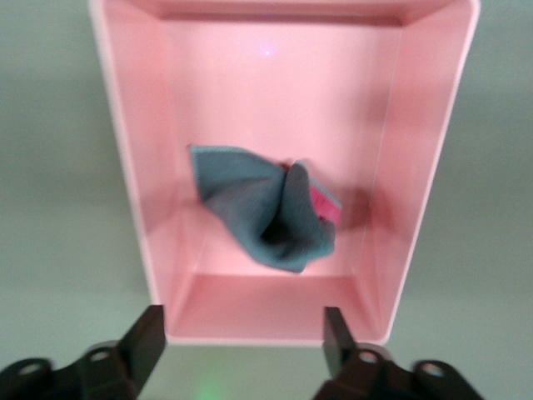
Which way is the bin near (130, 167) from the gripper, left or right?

left

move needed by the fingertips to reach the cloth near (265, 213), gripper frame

0.9 cm right; 2.9 cm up; 16.0 cm forward

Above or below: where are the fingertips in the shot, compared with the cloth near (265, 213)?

below

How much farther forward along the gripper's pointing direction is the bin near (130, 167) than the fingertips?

10.2 cm

